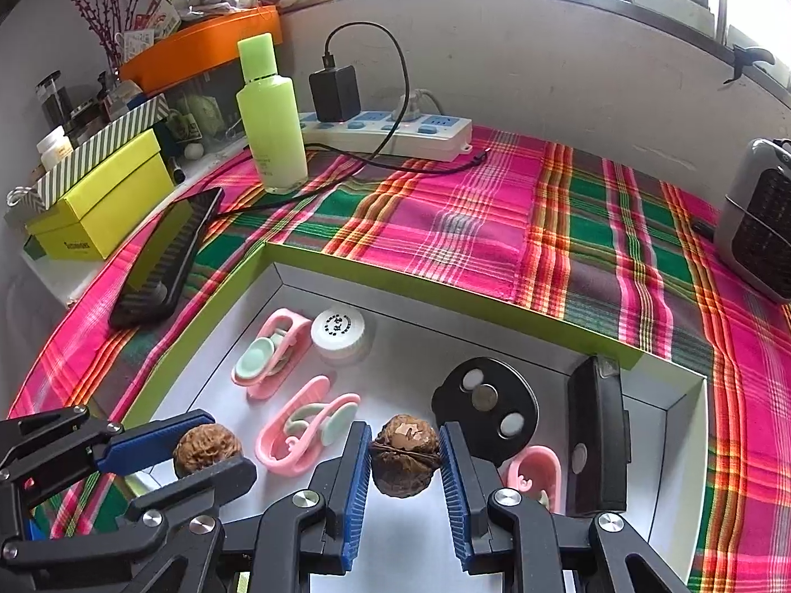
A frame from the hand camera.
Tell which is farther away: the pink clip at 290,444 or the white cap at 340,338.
the white cap
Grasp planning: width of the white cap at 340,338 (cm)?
2.6cm
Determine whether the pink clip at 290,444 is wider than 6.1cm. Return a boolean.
false
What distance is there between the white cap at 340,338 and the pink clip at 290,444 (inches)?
2.1in
